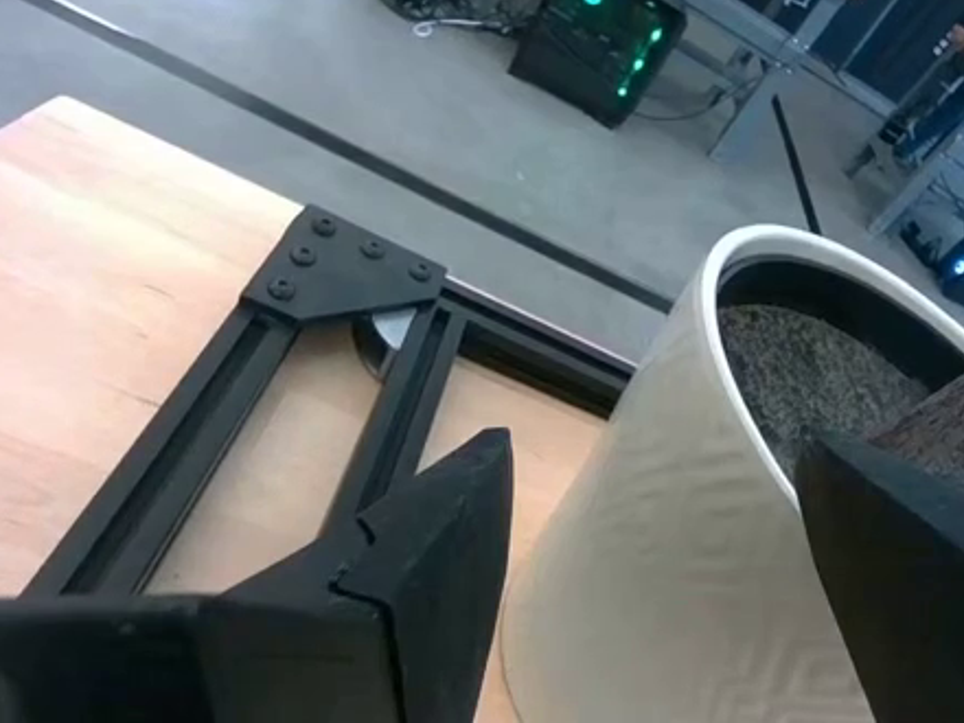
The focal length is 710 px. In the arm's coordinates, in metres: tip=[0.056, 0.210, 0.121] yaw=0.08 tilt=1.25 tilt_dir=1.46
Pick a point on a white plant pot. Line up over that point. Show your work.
White plant pot: at (682, 515)
Where the gripper would land: below the image
Gap right in the image ≈ 0.022 m
Gap up in the image ≈ 0.011 m
Image right, in the arm's axes = (cos(yaw), sin(yaw)) = (cos(0.08), sin(0.08)) = (0.997, 0.080)
Image up, in the arm's axes = (-sin(yaw), cos(yaw)) = (-0.080, 0.997)
Move = gap right × image right + gap up × image up = 0.022 × (0.997, 0.080) + 0.011 × (-0.080, 0.997) = (0.021, 0.013) m
New position = tip + move = (0.056, 0.210) + (0.021, 0.013) = (0.077, 0.223) m
Length of the move = √(0.021² + 0.013²) = 0.025 m
Lined up to begin with (within 0.02 m)? 0.025 ≥ 0.02, so no
